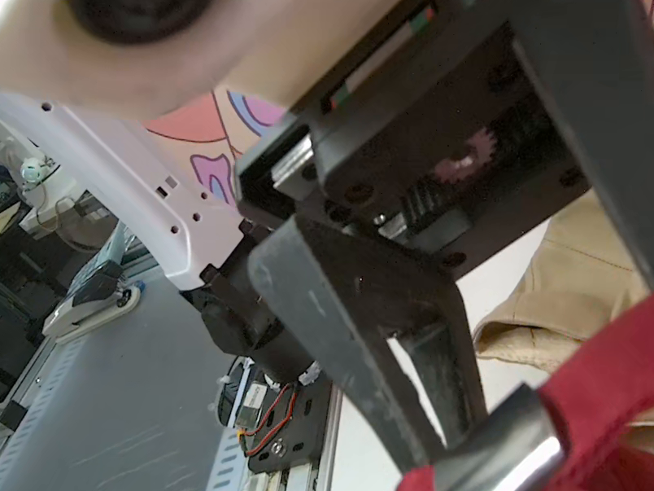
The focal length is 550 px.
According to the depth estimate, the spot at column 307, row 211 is 0.147 m from the camera.
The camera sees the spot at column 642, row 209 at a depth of 0.087 m.
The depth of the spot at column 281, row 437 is 0.481 m.
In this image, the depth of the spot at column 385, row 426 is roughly 0.117 m.
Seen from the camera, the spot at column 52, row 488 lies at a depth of 0.638 m.
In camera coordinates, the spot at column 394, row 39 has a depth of 0.122 m.
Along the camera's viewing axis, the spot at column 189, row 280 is 0.447 m out.
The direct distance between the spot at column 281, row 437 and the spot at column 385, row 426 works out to 0.385 m.
